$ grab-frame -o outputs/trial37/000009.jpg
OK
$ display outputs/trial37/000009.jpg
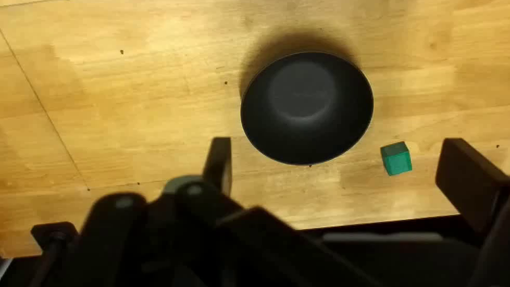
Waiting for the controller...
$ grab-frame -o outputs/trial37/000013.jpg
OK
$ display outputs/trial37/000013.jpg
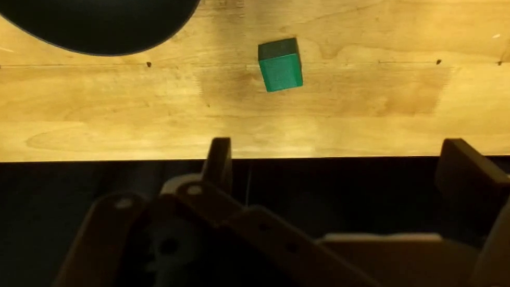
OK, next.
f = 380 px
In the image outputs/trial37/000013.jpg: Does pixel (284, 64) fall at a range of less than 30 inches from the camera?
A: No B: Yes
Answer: B
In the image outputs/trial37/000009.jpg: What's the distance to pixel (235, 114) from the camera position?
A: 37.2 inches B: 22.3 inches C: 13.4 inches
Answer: B
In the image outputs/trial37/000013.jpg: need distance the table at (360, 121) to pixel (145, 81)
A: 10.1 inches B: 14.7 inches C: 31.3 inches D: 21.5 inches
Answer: A
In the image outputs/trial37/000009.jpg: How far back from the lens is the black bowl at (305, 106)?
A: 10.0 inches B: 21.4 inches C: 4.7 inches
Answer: B
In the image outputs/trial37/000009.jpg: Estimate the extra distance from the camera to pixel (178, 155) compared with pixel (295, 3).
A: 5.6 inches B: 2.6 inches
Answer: A
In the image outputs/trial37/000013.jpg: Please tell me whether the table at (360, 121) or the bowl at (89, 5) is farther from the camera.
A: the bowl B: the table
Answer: B
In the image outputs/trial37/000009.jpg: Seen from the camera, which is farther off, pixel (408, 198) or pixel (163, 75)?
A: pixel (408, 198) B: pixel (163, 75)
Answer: A
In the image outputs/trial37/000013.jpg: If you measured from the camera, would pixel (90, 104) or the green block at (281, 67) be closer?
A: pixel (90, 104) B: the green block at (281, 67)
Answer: B
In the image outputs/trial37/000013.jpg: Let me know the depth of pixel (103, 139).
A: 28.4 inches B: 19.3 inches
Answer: B
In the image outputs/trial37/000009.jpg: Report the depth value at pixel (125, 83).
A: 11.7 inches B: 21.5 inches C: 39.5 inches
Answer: B
